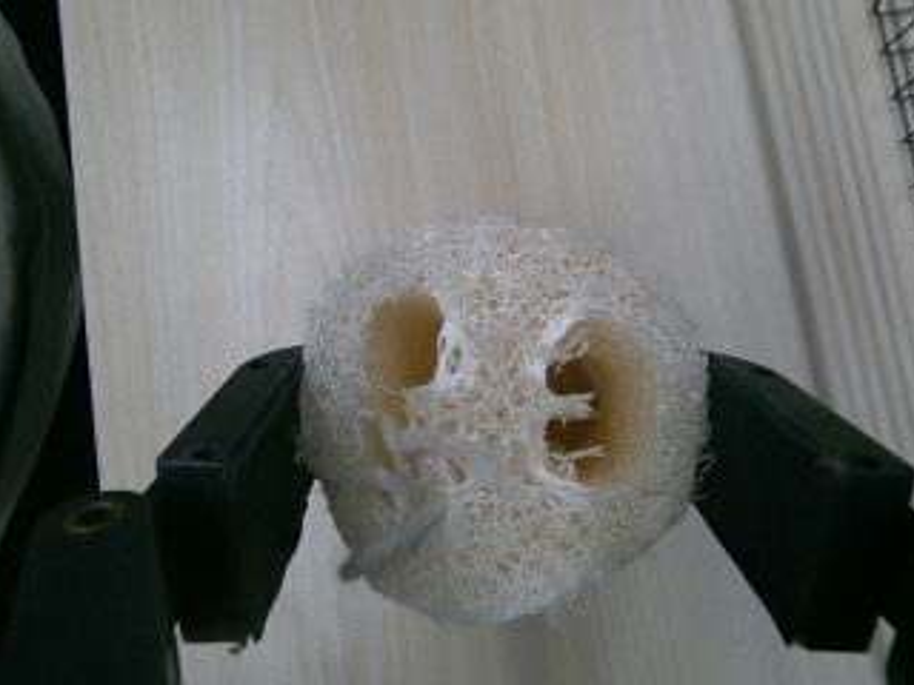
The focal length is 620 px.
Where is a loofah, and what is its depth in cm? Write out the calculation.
Location: (504, 429)
Endpoints: (304, 420), (704, 420)
Size in pixels = 704 - 304 = 400 px
Actual size ≈ 5.6 cm
Distance from the camera = focal length · actual size / size in pixels = 620 · 5.6 / 400 = 8.7 cm
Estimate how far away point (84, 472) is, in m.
0.275
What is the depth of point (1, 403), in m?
0.258
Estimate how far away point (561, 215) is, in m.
0.181
